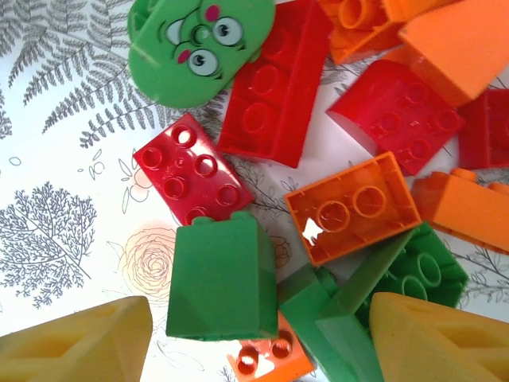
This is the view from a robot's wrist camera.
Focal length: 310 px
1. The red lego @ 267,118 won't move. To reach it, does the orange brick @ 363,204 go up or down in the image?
up
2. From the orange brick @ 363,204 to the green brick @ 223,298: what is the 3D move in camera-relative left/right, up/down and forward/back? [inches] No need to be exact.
left 2, down 1, back 1
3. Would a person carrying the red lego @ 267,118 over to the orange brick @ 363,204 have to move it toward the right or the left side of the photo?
right
